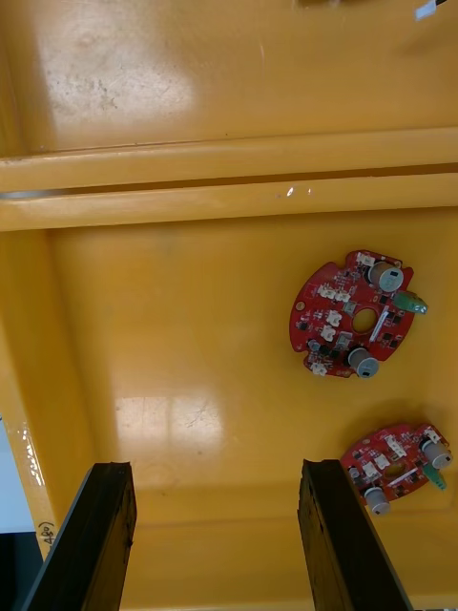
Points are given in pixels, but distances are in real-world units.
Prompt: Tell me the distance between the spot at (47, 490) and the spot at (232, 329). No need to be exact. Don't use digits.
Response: Sixteen centimetres

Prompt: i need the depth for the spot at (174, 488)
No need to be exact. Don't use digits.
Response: Thirty-two centimetres

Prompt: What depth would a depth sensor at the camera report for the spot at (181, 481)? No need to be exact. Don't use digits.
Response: Thirty-one centimetres

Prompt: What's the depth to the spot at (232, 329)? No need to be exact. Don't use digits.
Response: Twenty-seven centimetres

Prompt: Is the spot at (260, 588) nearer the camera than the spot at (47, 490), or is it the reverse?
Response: The spot at (47, 490)

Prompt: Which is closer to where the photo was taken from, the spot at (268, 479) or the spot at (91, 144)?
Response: The spot at (91, 144)

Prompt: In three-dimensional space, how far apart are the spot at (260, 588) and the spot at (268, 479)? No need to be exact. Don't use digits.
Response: Eight centimetres

